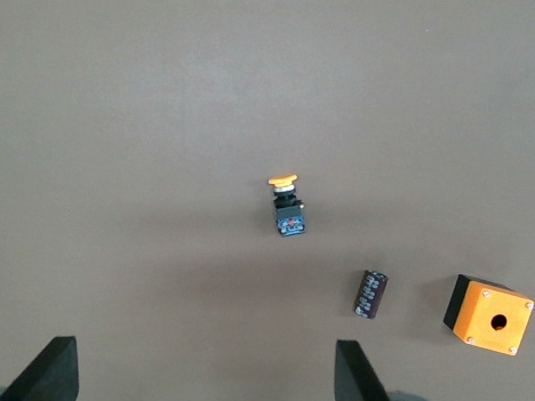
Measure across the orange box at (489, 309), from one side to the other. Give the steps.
Actual size ~ 8.1 cm
Opposite edges: (478, 346), (497, 287)
Size in pixels = sqrt((497 - 478)**2 + (346 - 287)**2) = 62 px
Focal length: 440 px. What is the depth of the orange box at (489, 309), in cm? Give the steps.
Distance from the camera = focal length * actual size / size in pixels = 440 * 8.1 / 62 = 57.5 cm
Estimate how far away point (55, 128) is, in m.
0.609
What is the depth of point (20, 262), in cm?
63.3
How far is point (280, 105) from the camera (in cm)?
60.2
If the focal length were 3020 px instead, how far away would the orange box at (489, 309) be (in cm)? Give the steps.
Distance from the camera = focal length * actual size / size in pixels = 3020 * 8.1 / 62 = 394.5 cm
